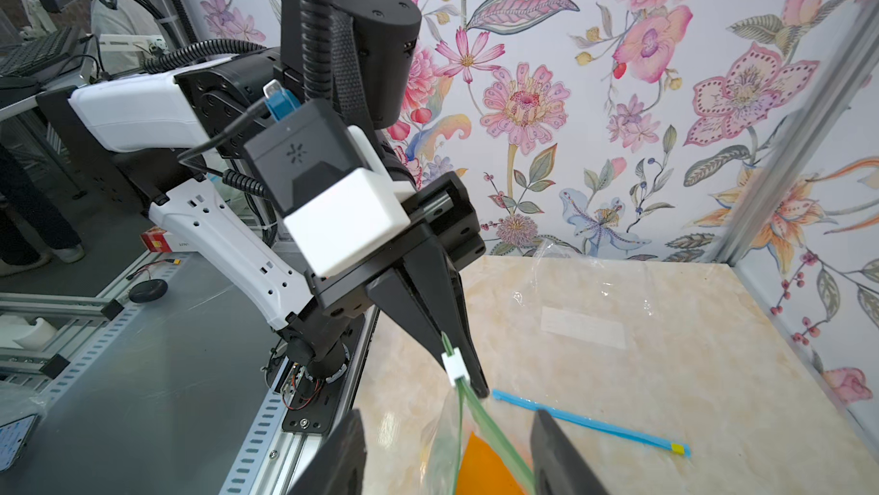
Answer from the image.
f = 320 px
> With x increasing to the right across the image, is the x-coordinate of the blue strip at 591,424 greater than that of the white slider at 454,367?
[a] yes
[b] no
a
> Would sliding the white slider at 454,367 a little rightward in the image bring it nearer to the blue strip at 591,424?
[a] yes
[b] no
a
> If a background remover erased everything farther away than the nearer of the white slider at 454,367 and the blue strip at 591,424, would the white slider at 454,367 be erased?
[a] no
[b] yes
a
